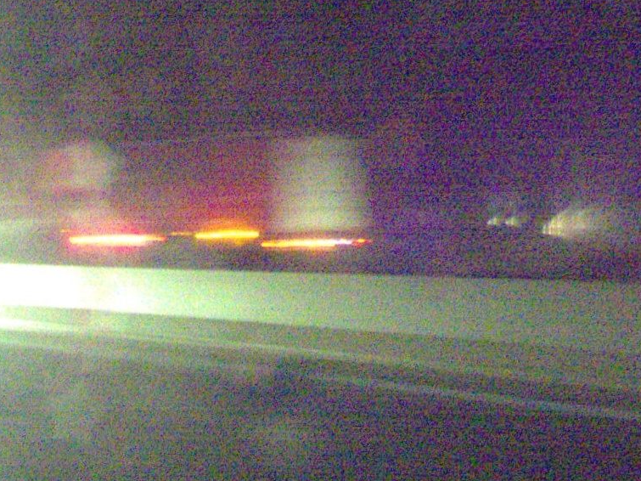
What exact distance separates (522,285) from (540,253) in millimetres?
470

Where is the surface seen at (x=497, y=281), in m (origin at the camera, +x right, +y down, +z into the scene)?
(1.68, 0.39, 8.89)

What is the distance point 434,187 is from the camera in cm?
3851

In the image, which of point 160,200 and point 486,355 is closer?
point 486,355

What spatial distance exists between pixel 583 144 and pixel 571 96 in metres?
3.69

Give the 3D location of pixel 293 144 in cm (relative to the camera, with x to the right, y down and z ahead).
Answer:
(-81, -263, 2418)

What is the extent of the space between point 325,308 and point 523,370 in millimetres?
2288

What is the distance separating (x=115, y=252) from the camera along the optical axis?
41.1 ft

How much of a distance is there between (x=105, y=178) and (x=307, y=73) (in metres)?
22.3

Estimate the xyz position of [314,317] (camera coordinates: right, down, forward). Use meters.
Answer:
(-0.09, 0.85, 9.82)

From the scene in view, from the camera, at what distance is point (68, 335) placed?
1145 cm

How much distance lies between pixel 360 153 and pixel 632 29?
3014cm

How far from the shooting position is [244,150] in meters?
25.1

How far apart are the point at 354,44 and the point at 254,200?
2436 cm

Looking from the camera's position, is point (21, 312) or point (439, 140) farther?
point (439, 140)

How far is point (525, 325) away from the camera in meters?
8.68

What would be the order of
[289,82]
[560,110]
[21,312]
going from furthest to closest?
[289,82] → [560,110] → [21,312]

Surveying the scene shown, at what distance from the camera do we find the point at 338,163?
2353cm

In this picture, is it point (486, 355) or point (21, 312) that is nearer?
point (486, 355)

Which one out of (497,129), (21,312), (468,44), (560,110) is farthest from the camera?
(468,44)

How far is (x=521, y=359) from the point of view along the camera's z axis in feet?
28.1

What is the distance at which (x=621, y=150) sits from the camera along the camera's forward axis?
3729 cm

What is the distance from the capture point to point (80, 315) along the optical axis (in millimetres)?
11650
